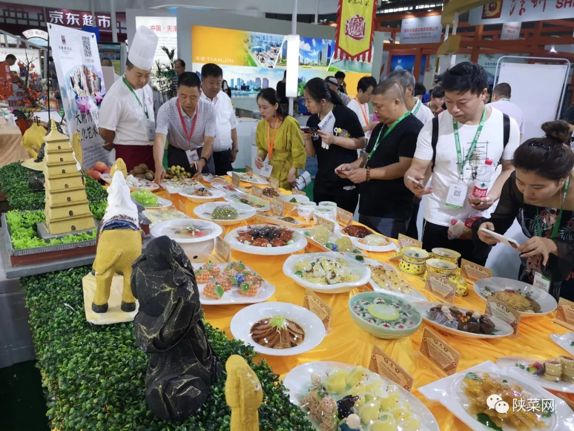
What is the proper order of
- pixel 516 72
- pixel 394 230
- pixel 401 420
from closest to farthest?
pixel 401 420, pixel 394 230, pixel 516 72

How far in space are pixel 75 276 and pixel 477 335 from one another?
1572 millimetres

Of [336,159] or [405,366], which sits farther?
[336,159]

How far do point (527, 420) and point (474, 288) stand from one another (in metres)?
0.82

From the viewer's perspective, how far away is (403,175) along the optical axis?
2646mm

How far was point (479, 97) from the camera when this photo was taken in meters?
2.09

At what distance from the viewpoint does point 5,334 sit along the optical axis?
2049mm

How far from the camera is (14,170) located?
9.73 ft

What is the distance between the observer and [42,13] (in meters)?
13.1

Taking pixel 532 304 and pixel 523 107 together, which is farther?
pixel 523 107

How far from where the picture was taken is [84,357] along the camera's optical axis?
1111mm

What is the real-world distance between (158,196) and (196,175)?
67 centimetres

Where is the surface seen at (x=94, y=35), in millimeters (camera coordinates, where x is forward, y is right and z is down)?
(3367, -1673, -1558)

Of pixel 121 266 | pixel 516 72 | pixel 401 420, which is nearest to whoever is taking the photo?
pixel 401 420

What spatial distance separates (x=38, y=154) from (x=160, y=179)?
892mm

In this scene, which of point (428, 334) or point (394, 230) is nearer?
point (428, 334)

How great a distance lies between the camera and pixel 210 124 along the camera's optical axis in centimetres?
344

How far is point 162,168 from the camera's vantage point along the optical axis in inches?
123

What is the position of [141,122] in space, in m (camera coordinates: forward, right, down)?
(3.26, -1.22, -0.78)

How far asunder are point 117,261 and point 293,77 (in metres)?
2.98

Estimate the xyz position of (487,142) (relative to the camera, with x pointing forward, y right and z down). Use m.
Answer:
(2.16, 1.12, -0.41)

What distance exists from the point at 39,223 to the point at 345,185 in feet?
7.44

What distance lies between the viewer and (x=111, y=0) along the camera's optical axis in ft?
24.1
